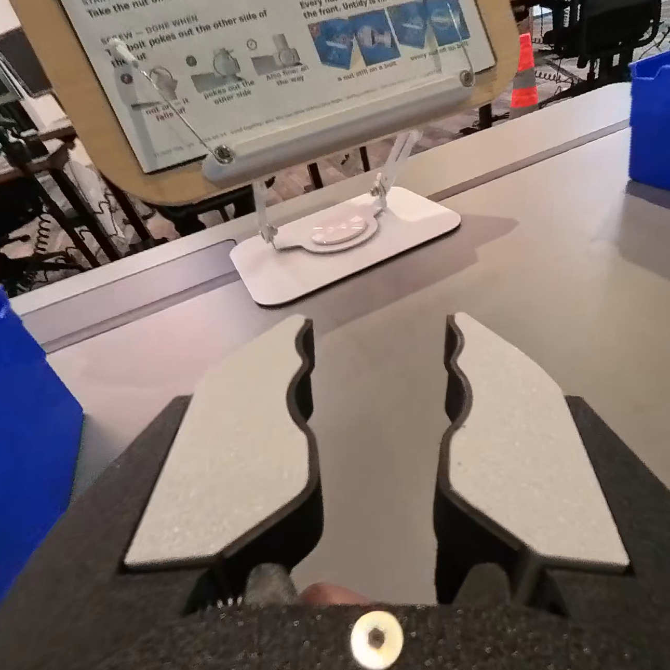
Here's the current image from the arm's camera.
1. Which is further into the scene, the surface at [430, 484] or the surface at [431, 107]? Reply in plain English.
The more distant is the surface at [431, 107].
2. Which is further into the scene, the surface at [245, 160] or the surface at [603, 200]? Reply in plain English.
The more distant is the surface at [603, 200].
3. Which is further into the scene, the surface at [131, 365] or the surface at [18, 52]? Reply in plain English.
The more distant is the surface at [18, 52].
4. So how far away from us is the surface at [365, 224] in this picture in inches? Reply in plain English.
The surface at [365, 224] sits about 17.5in away.
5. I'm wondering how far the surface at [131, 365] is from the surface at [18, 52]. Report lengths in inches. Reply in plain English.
approx 124.5in
